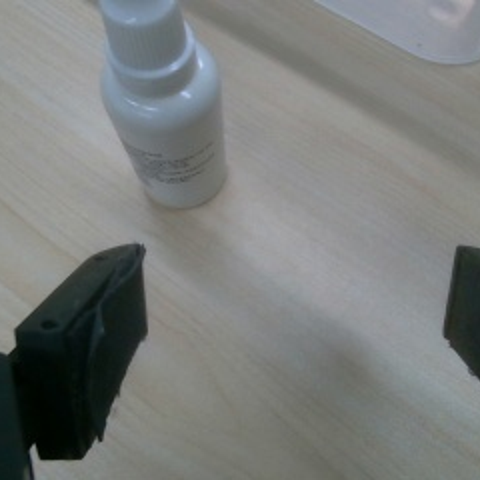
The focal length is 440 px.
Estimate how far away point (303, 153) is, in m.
0.160
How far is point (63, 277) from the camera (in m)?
0.143
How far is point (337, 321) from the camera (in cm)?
14.1
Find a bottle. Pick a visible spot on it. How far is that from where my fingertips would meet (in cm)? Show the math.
Where the fingertips would meet: at (289, 265), depth ~ 11.2 cm
Bottle: at (165, 111), depth ~ 10.4 cm
Forward = object depth - fingertip depth = 10.4 - 11.2 = -0.8 cm
Right of the fingertips ~ -3.0 cm
Down from the fingertips ~ -3.7 cm
Straight-line distance = sqrt(forward**2 + right**2 + down**2) = sqrt((-0.8)**2 + (-3.0)**2 + (-3.7)**2) = 4.8 cm
